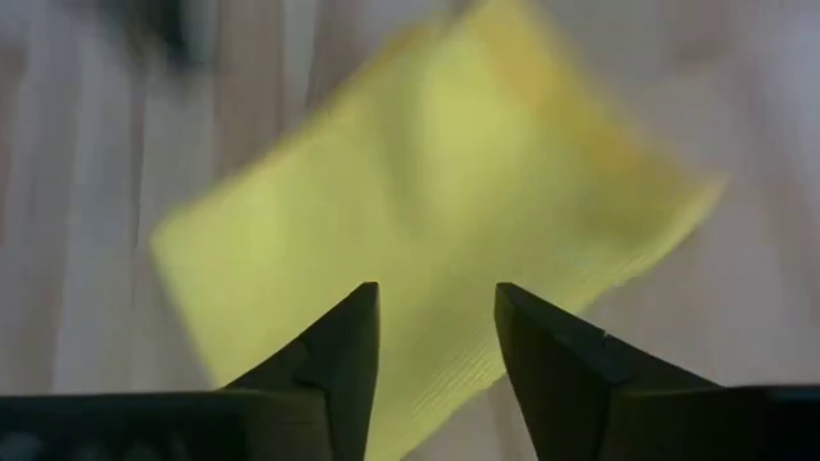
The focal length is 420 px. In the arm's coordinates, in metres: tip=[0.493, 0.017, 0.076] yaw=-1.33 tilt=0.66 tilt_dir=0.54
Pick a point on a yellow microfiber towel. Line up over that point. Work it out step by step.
Yellow microfiber towel: at (465, 179)
Where the gripper would land: (472, 318)
Gap right in the picture ≈ -0.001 m
Gap up in the picture ≈ 0.064 m
Picture right, in the arm's axes = (cos(yaw), sin(yaw)) = (cos(-1.33), sin(-1.33)) = (0.238, -0.971)
Picture up, in the arm's axes = (-sin(yaw), cos(yaw)) = (0.971, 0.238)
Move = gap right × picture right + gap up × picture up = -0.001 × (0.238, -0.971) + 0.064 × (0.971, 0.238) = (0.062, 0.016) m
Target = tip + move = (0.493, 0.017) + (0.062, 0.016) = (0.555, 0.033) m
Distance to move = √(0.062² + 0.016²) = 0.064 m
Lined up before moving (within 0.02 m)? 0.064 ≥ 0.02, so no
